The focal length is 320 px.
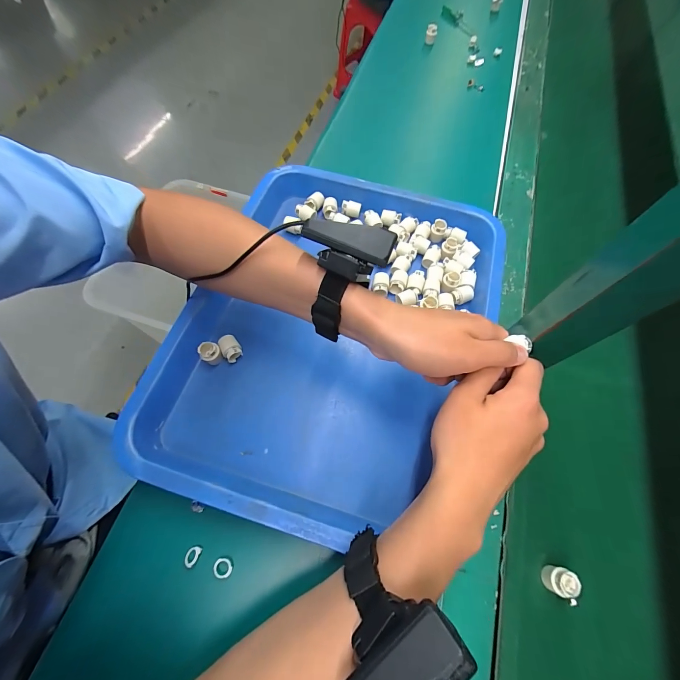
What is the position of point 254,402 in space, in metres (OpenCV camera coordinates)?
(-0.095, 0.069, 0.356)

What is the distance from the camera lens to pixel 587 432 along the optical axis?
0.381 m

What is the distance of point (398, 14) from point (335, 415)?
0.903m

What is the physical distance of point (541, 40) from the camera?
711 mm

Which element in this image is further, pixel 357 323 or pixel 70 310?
pixel 70 310

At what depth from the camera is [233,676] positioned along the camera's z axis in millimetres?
199

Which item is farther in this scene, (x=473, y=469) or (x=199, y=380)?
(x=199, y=380)

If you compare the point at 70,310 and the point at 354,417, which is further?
the point at 70,310

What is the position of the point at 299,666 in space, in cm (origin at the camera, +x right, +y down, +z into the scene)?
(-2.4, 19.0, 18.6)

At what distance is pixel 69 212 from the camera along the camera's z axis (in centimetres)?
23.6

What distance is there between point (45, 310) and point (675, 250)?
1.456 metres

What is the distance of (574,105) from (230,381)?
739mm

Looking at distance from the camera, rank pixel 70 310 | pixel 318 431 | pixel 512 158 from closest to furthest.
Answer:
pixel 318 431 → pixel 512 158 → pixel 70 310

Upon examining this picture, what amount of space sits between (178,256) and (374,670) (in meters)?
0.323

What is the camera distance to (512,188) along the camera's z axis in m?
0.510

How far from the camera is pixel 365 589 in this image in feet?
0.654

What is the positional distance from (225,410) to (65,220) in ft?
0.705

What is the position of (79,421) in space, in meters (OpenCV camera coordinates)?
(-0.388, 0.121, 0.476)

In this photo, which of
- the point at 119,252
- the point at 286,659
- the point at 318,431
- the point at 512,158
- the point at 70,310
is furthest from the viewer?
the point at 70,310

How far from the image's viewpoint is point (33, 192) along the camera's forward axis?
217mm

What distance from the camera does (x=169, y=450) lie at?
1.051 feet

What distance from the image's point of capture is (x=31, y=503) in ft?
0.904

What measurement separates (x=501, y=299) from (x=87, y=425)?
0.623 meters
